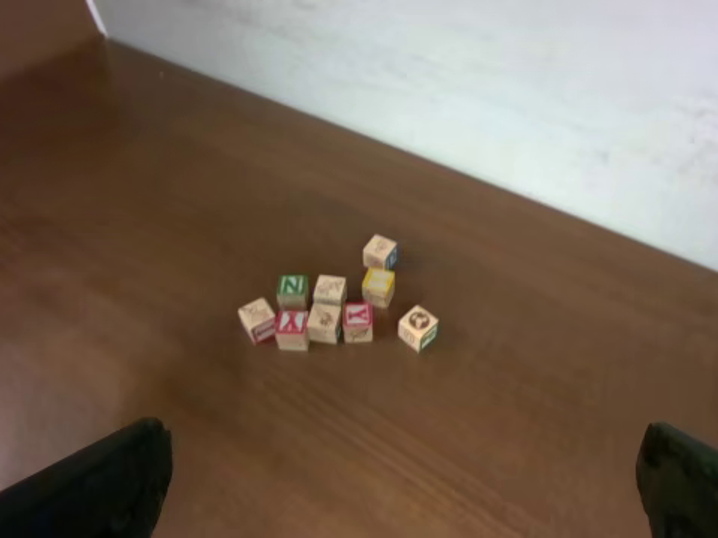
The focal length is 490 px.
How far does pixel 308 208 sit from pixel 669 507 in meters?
0.62

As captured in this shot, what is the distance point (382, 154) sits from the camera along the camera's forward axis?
0.76 meters

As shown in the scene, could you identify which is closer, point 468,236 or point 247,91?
point 468,236

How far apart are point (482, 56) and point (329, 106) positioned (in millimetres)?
292

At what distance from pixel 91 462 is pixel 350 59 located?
2.364 ft

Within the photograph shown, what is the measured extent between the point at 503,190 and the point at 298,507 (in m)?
0.49

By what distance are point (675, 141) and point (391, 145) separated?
0.40m

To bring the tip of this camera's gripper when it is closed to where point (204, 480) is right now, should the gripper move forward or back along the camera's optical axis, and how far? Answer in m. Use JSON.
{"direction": "forward", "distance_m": 0.348}

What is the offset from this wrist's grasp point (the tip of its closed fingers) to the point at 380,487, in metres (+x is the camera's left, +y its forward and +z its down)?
(-0.012, 0.335, 0.160)

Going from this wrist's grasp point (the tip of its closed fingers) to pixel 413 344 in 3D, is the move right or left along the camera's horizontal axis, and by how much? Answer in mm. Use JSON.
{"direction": "right", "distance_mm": 51}

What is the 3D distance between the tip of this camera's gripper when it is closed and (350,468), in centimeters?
37.8

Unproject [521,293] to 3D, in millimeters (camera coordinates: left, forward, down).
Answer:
(-195, 567, 30)

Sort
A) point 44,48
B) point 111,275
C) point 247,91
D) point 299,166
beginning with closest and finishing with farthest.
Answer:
point 111,275, point 299,166, point 247,91, point 44,48

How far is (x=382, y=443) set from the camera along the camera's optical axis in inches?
17.97

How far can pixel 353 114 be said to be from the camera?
781mm

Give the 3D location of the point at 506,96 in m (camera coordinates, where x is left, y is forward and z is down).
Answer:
(-0.189, 0.604, -0.221)

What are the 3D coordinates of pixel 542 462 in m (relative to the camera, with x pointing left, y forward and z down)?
(-0.171, 0.436, 0.180)

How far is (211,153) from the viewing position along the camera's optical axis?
764 millimetres

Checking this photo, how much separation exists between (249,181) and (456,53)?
338mm

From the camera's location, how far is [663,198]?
0.56 metres

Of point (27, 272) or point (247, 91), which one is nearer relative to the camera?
point (27, 272)

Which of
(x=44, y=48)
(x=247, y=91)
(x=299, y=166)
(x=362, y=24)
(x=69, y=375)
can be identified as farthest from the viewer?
(x=44, y=48)

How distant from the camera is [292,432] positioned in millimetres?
467

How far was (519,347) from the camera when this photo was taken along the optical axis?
0.52 metres

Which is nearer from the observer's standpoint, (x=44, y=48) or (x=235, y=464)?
(x=235, y=464)

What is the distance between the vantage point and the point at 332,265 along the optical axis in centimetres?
60.6

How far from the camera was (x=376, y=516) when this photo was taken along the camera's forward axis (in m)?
0.41
